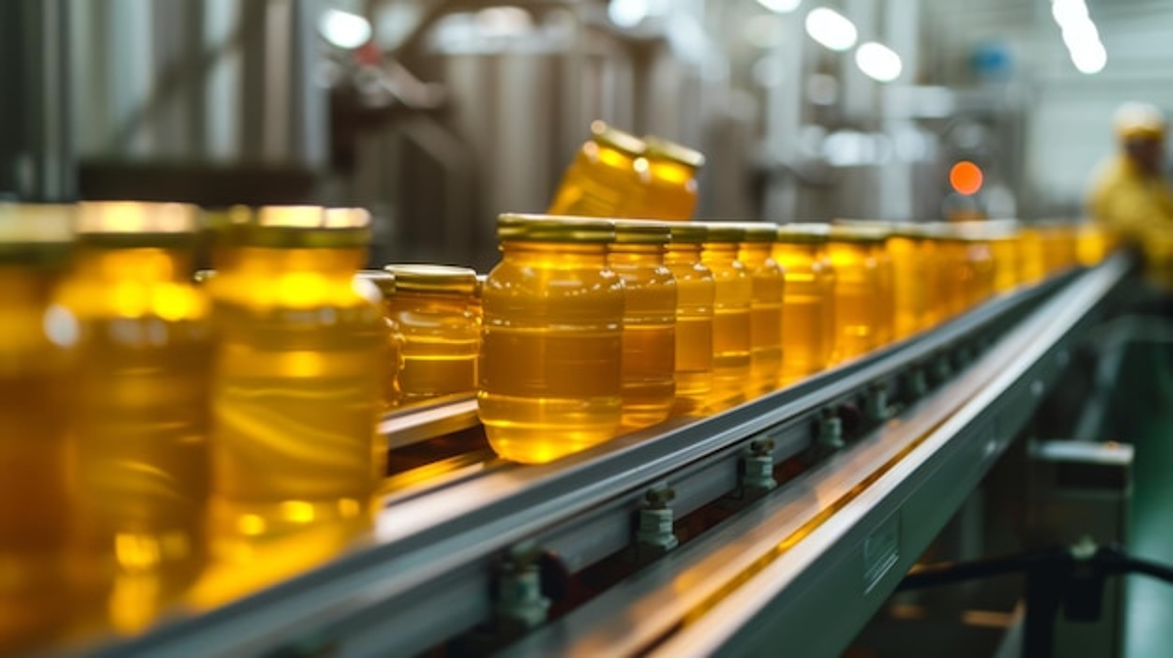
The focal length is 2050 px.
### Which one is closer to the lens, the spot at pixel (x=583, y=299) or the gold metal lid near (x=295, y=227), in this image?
The gold metal lid near (x=295, y=227)

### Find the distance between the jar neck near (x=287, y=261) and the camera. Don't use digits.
Thirty-one inches

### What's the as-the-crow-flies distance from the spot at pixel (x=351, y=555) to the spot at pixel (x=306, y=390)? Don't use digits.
Three inches

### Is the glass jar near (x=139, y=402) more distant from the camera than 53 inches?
No

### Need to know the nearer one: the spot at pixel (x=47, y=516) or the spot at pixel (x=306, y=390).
The spot at pixel (x=47, y=516)

